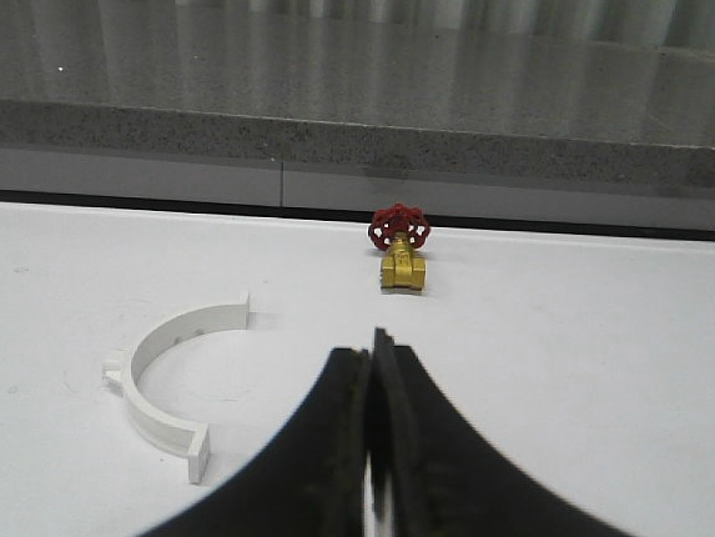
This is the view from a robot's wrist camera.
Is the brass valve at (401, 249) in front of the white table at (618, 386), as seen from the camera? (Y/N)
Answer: N
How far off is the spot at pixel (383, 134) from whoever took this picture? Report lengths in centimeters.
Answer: Approximately 53.1 centimeters
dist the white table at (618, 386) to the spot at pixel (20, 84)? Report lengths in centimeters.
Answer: Approximately 55.2 centimeters
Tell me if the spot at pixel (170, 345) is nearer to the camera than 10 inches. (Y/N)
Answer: N
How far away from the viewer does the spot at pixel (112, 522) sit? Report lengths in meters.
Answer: Approximately 0.291 meters
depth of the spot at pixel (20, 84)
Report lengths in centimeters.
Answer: Approximately 55.5 centimeters
